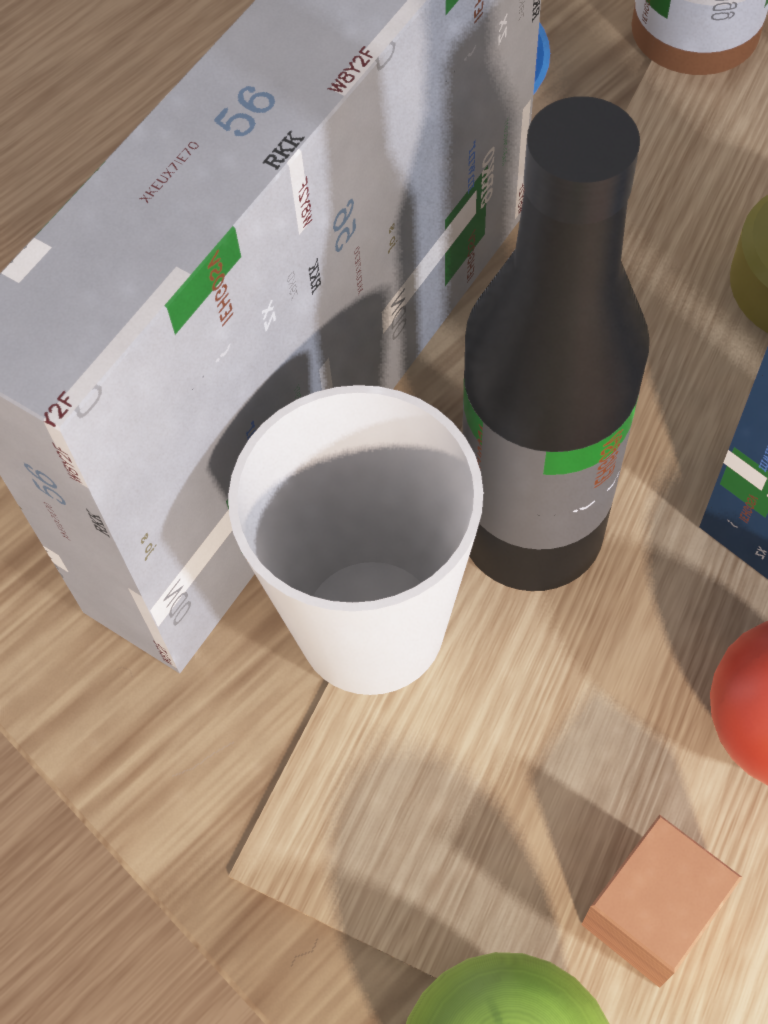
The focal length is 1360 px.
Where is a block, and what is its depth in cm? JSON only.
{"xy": [660, 901], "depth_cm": 46.0}
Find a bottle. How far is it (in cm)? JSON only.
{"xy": [557, 354], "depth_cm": 41.4}
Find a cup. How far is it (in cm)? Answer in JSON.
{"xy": [359, 529], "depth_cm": 53.7}
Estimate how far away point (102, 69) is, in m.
1.622
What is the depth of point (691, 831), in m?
0.507
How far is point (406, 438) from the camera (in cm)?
48.0
